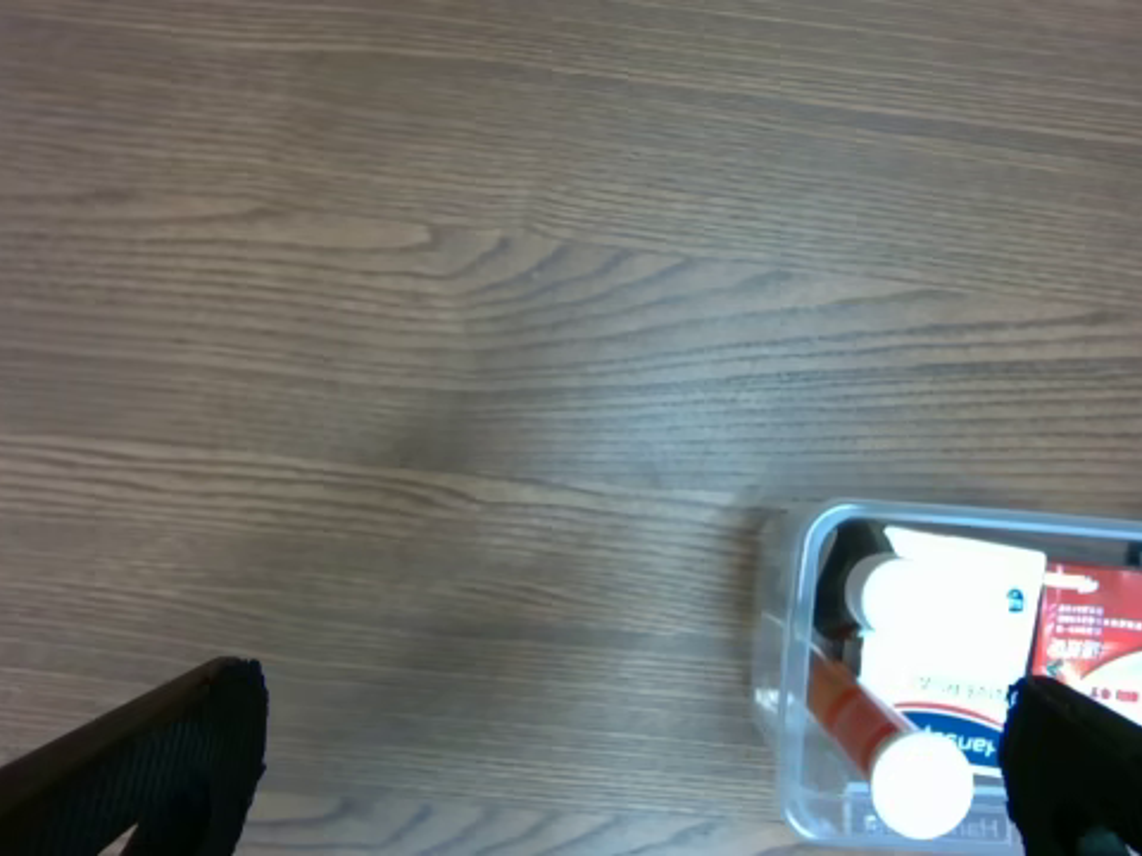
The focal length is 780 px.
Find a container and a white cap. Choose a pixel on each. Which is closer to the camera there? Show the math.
Container: at (822, 785), depth ≈ 32.2 cm
White cap: at (921, 771), depth ≈ 25.5 cm
Compare the depths: 25.5 < 32.2
Closer to the camera: white cap
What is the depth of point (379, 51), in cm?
38.8
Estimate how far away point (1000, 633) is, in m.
0.356
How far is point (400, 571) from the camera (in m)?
0.377
